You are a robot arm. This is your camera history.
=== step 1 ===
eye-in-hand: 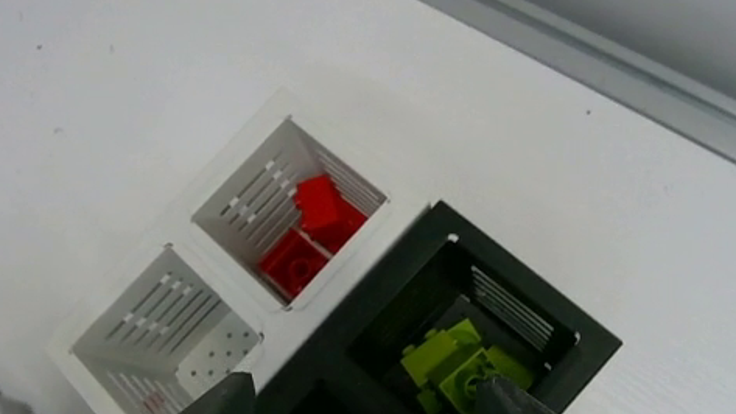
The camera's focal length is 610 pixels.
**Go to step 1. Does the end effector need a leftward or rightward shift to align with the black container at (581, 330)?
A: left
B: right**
B

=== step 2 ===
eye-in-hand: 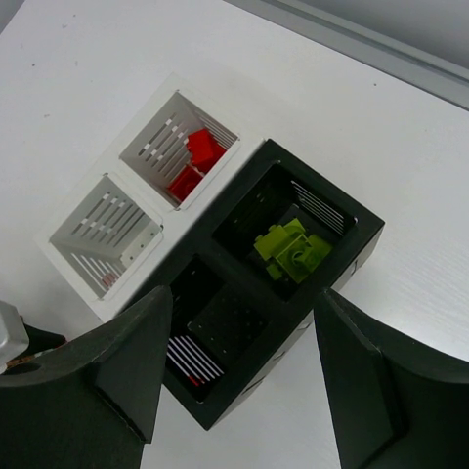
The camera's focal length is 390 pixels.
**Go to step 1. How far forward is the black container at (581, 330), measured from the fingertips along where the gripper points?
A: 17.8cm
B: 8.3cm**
B

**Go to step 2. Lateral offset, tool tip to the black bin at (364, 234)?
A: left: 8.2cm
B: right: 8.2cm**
B

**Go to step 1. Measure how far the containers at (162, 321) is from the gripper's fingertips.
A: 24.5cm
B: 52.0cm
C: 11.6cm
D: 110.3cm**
A

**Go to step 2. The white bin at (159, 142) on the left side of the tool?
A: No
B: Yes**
B

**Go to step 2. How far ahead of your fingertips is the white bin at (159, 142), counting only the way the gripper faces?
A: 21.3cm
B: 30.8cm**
A

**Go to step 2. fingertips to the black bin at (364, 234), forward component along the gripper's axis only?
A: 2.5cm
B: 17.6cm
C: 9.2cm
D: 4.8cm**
C

